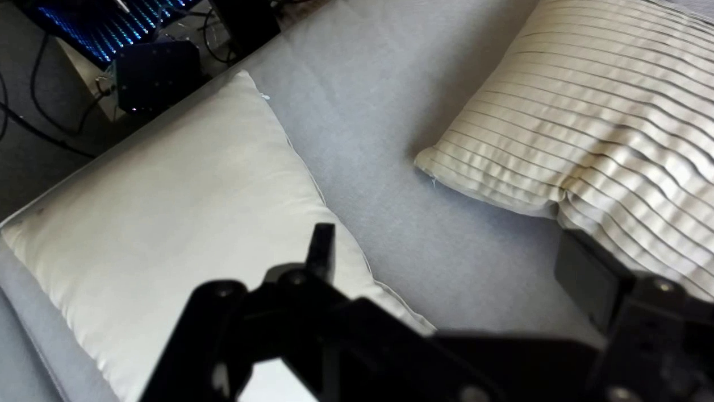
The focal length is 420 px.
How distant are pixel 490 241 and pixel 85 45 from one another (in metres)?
0.840

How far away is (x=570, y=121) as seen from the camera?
1.188 ft

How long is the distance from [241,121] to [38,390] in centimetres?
33.9

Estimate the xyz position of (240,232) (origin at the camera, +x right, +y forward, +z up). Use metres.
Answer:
(-0.097, 0.347, -0.026)

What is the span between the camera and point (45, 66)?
1124mm

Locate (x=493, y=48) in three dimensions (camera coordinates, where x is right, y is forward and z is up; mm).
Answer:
(164, 502, 184)

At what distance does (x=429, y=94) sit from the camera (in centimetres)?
49.5

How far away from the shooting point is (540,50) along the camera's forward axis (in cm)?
40.1

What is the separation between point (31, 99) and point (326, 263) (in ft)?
4.327

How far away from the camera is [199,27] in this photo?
91.3 centimetres

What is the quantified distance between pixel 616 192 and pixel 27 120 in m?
1.314

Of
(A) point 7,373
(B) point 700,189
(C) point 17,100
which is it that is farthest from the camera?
(C) point 17,100

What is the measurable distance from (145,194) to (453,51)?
0.376 meters

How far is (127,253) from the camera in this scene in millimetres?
337

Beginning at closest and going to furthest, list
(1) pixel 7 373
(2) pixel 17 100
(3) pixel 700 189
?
1. (3) pixel 700 189
2. (1) pixel 7 373
3. (2) pixel 17 100

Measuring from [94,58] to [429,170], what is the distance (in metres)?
0.771

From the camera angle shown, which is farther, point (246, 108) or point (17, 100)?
point (17, 100)

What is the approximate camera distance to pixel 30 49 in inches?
44.85

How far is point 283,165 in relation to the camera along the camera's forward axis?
1.248ft

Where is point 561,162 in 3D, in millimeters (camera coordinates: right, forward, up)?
(180, 366, 34)

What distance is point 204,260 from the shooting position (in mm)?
337

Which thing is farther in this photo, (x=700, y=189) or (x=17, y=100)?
(x=17, y=100)

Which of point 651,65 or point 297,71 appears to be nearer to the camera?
point 651,65
